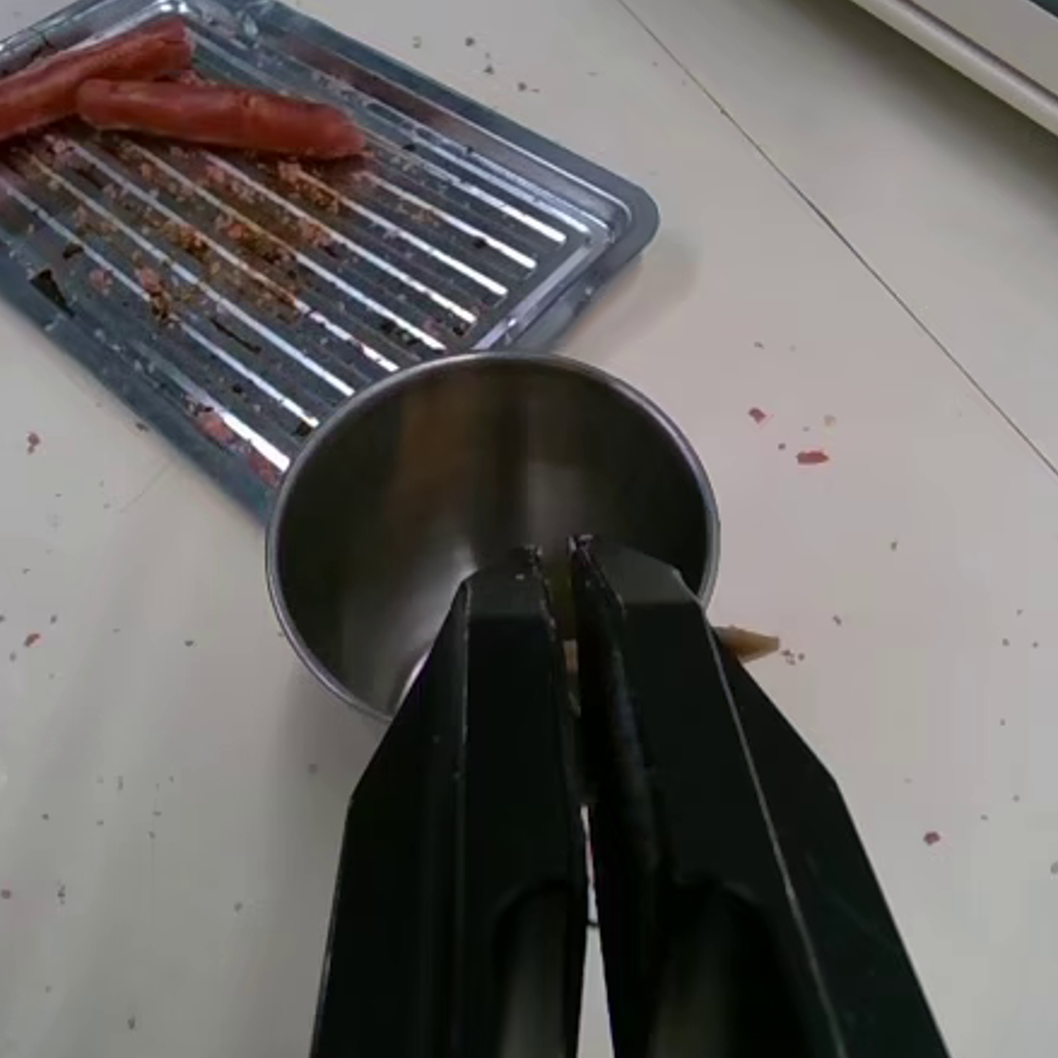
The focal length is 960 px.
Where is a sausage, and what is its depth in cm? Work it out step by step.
Position in the image: (32, 97)
Endpoints: (34, 64), (56, 118)
Apparent span = sqrt((56 - 34)^2 + (118 - 64)^2) = 58 px
Physical span ≈ 1.8 cm
Depth = focal length * physical span / apparent span = 960 * 1.8 / 58 = 29.8 cm
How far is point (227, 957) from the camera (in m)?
0.188
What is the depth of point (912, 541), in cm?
24.0
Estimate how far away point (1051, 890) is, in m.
0.192
